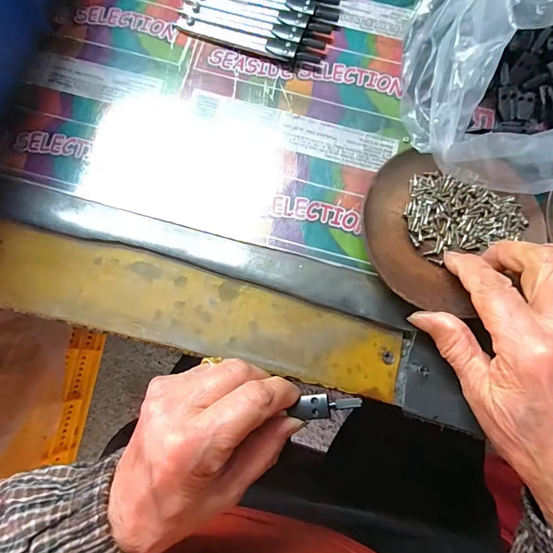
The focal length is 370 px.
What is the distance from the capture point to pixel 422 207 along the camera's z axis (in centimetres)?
25.1

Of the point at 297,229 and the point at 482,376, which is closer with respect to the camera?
the point at 482,376

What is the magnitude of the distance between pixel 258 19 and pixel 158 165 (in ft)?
0.450

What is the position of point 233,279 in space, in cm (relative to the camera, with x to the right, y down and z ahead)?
(-2.9, 0.2, 24.4)

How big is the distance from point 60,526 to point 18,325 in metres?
0.394

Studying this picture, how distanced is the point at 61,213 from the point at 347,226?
192 mm

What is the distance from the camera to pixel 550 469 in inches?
7.05

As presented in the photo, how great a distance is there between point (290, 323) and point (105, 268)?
12.8cm

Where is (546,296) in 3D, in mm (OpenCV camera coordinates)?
(134, 10, 189)

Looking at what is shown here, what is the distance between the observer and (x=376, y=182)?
0.803 feet

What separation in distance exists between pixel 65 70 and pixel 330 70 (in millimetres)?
196

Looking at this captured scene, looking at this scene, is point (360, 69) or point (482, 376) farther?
point (360, 69)

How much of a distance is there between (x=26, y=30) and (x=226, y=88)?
137 mm

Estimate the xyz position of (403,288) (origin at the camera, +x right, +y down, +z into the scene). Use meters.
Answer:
(0.078, 0.008, 0.230)

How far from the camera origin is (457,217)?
0.826 ft

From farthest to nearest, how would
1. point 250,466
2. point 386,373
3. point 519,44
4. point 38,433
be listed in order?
point 38,433, point 519,44, point 386,373, point 250,466

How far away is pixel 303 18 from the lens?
0.926 feet

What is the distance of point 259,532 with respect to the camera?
0.293 m

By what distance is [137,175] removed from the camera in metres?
0.255

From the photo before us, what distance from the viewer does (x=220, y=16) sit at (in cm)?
28.7

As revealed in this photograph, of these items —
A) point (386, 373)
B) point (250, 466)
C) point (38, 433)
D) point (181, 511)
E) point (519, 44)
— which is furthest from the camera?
point (38, 433)

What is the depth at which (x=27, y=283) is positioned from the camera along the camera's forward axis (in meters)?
0.239

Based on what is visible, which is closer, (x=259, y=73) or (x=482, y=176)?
(x=482, y=176)
